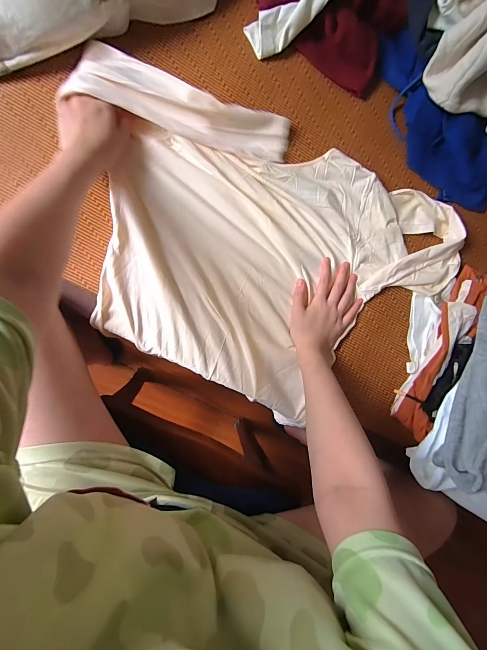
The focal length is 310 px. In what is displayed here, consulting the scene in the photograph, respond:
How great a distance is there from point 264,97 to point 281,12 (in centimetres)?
11.7

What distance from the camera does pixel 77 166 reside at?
0.354 meters

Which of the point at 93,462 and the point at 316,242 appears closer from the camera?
the point at 93,462

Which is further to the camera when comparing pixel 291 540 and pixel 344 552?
pixel 291 540

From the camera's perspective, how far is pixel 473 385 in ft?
1.392

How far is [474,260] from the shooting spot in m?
0.604

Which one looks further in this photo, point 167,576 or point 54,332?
point 54,332

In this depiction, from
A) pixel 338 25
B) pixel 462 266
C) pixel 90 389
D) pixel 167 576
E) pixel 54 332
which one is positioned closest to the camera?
pixel 167 576

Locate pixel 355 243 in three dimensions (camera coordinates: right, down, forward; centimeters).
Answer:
(20.1, -14.6, 55.0)

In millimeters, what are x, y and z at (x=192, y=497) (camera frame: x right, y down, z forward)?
(-76, 257, 459)

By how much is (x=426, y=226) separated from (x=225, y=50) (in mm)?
457

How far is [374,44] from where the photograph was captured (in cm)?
51.2

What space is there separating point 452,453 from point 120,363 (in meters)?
0.802

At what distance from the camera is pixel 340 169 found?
20.74 inches

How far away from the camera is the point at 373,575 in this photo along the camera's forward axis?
0.232 m

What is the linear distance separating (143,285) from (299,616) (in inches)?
16.78

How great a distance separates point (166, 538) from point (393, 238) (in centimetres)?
56.2

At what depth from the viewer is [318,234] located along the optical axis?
539mm

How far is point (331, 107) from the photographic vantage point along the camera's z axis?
1.754 feet

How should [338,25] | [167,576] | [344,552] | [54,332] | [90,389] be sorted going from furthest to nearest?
1. [338,25]
2. [90,389]
3. [54,332]
4. [344,552]
5. [167,576]

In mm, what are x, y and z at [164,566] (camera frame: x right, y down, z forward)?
(-61, 185, 236)

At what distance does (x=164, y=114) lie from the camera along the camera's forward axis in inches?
17.96

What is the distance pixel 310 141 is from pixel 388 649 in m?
0.624
